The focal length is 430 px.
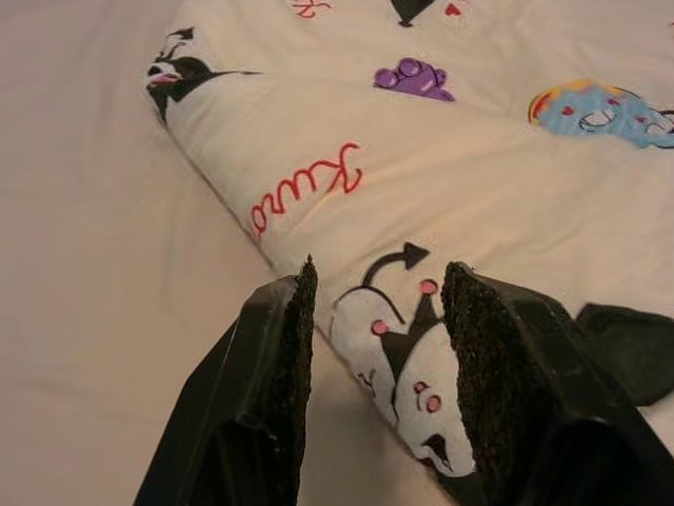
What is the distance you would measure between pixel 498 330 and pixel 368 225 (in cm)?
22.0

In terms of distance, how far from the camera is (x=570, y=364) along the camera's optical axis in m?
0.064

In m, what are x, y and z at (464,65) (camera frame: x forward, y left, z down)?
(0.483, -0.144, -0.208)

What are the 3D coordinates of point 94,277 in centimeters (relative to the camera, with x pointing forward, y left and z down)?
(35.8, 20.2, 2.2)

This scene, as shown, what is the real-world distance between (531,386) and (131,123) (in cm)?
48.6

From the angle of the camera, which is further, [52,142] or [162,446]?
[52,142]

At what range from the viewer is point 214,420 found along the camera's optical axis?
0.198ft

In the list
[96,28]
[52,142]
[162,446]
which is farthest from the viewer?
[96,28]

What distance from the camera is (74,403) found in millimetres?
309

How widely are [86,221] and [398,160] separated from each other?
282 mm

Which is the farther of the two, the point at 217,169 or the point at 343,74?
the point at 343,74

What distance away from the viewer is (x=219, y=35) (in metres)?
0.463

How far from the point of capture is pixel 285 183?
12.60 inches

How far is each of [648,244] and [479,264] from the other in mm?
107

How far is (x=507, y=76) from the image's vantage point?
1.589ft

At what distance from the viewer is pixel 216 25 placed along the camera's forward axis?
0.474 m

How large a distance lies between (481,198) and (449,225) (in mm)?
33

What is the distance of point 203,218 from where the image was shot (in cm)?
39.4

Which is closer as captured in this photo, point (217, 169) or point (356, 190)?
point (356, 190)

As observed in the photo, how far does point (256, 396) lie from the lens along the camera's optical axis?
2.44 inches

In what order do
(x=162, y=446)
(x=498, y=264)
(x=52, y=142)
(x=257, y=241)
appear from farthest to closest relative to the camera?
(x=52, y=142) → (x=257, y=241) → (x=498, y=264) → (x=162, y=446)

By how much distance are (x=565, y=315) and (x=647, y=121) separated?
1.627 feet

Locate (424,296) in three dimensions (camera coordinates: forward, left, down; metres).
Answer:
(0.269, -0.055, 0.029)
